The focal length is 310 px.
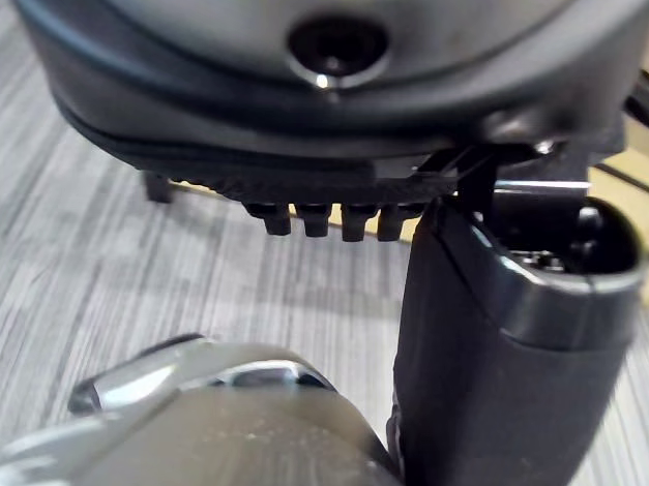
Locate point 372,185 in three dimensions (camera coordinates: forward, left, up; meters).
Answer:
(0.067, -0.010, 0.012)

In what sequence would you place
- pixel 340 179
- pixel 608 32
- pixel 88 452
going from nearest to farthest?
1. pixel 608 32
2. pixel 340 179
3. pixel 88 452

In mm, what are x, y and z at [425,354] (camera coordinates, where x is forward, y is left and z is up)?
(62, -21, -23)

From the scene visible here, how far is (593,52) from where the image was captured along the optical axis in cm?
3.9

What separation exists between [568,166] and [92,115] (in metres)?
0.08

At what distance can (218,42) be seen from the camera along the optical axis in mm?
42

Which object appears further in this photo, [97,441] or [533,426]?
[97,441]

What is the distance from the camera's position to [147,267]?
0.65 m

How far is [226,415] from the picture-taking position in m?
0.09

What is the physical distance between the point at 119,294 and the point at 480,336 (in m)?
0.72

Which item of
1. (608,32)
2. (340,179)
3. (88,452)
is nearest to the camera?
(608,32)

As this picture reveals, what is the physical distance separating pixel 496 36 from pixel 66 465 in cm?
16.6

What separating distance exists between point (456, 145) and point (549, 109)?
0.01m

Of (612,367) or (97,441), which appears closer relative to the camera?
(612,367)

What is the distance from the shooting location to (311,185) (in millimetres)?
68

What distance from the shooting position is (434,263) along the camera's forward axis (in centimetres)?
6.1

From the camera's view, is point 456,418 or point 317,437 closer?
point 456,418

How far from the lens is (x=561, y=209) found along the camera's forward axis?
0.165 feet

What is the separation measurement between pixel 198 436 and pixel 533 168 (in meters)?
0.09

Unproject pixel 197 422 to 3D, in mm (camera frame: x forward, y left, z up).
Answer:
(83, 35, -49)

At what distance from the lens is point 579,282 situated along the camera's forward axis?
4.0 cm

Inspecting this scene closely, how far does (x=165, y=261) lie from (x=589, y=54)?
28.68 inches

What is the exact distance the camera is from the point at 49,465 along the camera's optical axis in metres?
0.11
